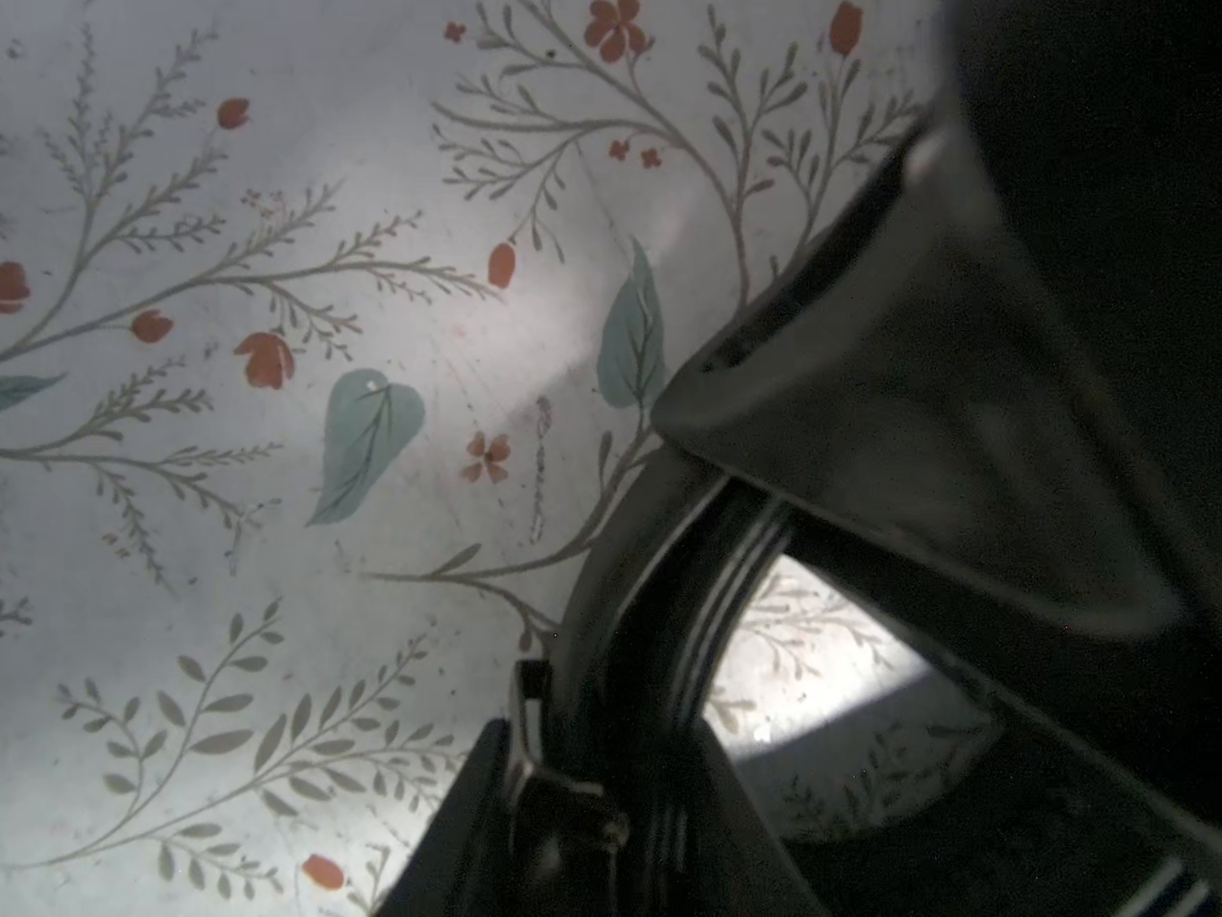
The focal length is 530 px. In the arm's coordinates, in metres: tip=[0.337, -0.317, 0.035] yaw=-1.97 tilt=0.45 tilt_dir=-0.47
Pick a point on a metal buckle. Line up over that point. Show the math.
Metal buckle: at (548, 789)
Spot straight below the gripper: (593, 745)
Error right in the image: about -0.007 m
Error up in the image: about 0.004 m
Image right, in the arm's axes = (cos(yaw), sin(yaw)) = (cos(-1.97), sin(-1.97)) = (-0.389, -0.921)
Image up, in the arm's axes = (-sin(yaw), cos(yaw)) = (0.921, -0.389)
Move = error right * image right + error up * image up = -0.007 * (-0.389, -0.921) + 0.004 * (0.921, -0.389) = (0.006, 0.005) m
Goal = tip + move = (0.337, -0.317) + (0.006, 0.005) = (0.343, -0.312) m
Length of the move = sqrt(0.006^2 + 0.005^2) = 0.008 m
Lined up before moving (within 0.02 m)? 0.008 < 0.02, so yes
